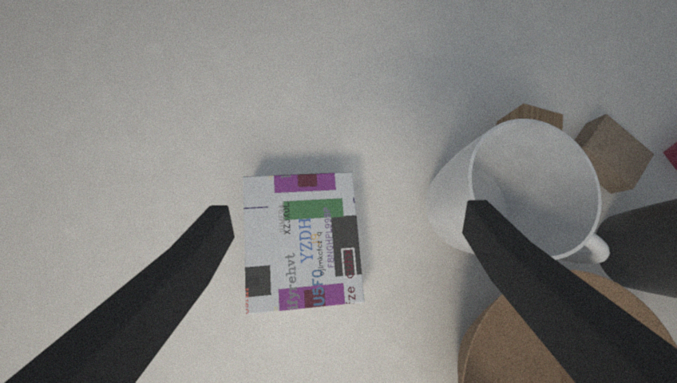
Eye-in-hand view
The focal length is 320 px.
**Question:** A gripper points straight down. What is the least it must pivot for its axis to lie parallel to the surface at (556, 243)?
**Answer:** 1 deg

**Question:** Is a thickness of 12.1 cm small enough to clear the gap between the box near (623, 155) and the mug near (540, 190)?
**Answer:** No

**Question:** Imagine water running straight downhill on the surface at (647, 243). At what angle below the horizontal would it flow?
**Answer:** 85 deg

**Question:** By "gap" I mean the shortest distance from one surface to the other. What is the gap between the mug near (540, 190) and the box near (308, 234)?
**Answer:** 6.1 cm

